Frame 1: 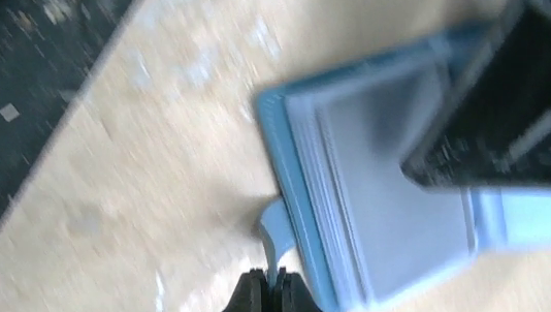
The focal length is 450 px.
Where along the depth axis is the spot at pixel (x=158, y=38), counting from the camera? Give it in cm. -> ~15.6 cm
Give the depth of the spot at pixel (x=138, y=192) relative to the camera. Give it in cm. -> ~16.5 cm
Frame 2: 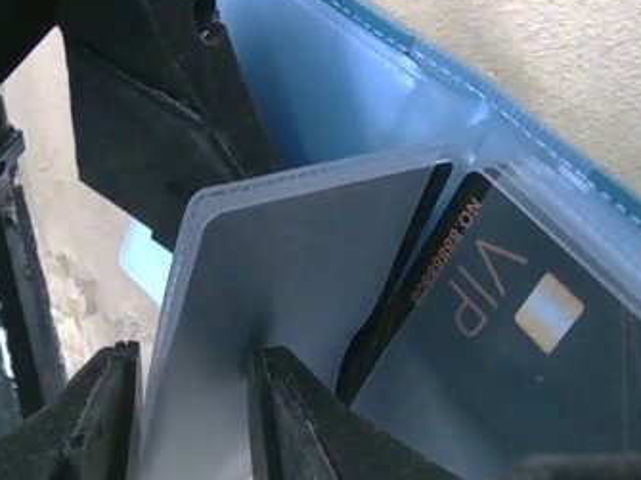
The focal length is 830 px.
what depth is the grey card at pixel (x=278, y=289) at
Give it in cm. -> ~13.8 cm
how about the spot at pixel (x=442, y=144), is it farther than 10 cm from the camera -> yes
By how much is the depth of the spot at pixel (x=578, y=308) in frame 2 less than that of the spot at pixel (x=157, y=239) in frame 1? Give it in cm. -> 3.1 cm
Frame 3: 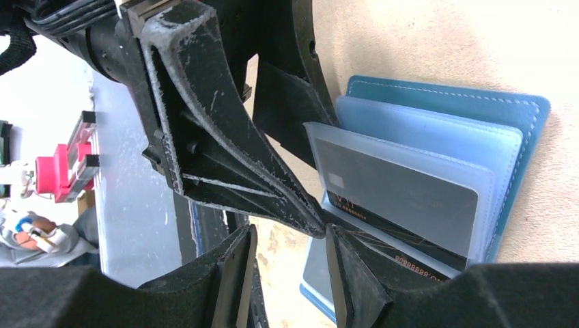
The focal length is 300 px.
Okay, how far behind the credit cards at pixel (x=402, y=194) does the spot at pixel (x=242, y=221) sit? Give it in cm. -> ~14.9 cm
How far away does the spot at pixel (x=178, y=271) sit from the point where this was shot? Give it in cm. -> ~8.5 cm
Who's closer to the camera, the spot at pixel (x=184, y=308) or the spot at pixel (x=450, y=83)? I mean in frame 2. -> the spot at pixel (x=184, y=308)
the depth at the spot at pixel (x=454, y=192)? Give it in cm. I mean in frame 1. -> ~18.5 cm
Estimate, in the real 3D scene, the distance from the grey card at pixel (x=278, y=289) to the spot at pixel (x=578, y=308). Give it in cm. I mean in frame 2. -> ~4.8 cm
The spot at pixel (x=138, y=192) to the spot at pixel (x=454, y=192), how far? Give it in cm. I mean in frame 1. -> ~12.7 cm
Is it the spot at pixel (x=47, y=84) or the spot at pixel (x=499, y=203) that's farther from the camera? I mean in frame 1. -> the spot at pixel (x=499, y=203)
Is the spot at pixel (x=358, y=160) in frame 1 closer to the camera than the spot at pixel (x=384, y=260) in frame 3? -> no
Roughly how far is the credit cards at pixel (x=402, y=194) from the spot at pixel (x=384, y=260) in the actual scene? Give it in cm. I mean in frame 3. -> ~5.2 cm
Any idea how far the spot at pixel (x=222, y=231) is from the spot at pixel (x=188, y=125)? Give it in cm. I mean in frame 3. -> ~20.4 cm
